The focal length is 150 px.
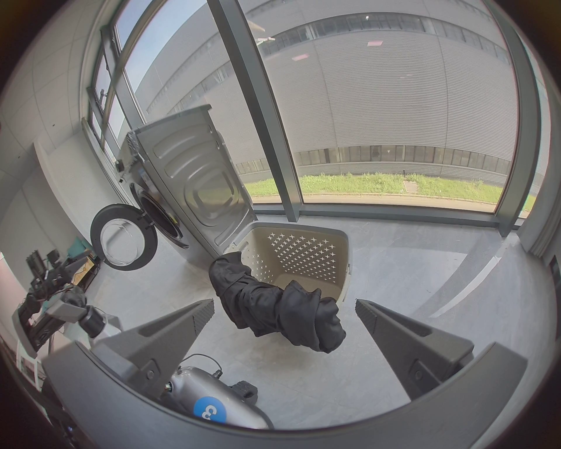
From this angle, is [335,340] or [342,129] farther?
[342,129]

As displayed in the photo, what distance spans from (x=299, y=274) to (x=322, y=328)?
0.45 m

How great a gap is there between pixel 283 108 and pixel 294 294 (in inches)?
33.45

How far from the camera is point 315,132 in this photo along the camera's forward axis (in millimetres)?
716

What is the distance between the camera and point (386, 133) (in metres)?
0.56

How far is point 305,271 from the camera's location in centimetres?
65.7

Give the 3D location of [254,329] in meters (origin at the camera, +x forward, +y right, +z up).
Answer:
(0.398, -0.082, -0.316)

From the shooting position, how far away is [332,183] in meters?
0.91

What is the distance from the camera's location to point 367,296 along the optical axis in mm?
547

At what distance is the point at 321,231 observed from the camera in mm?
462

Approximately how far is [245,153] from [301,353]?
116.5cm

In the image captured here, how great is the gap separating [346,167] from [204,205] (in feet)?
2.49

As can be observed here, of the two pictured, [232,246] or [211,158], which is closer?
[232,246]

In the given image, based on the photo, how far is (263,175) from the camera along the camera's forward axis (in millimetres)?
1080

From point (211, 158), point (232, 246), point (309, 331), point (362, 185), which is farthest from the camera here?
point (362, 185)

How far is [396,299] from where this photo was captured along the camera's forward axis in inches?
19.07

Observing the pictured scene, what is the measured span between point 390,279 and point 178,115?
1112mm

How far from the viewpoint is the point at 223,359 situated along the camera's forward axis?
0.53m

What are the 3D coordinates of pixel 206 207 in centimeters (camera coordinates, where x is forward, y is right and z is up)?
(60.3, -32.4, 7.1)

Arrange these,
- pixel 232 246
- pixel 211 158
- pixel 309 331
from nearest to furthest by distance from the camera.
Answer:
pixel 309 331
pixel 232 246
pixel 211 158

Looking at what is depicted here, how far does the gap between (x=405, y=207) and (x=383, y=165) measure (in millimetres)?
289

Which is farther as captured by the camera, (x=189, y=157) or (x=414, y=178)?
(x=414, y=178)

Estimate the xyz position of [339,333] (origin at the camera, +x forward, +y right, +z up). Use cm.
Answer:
(25.9, 11.6, -22.3)
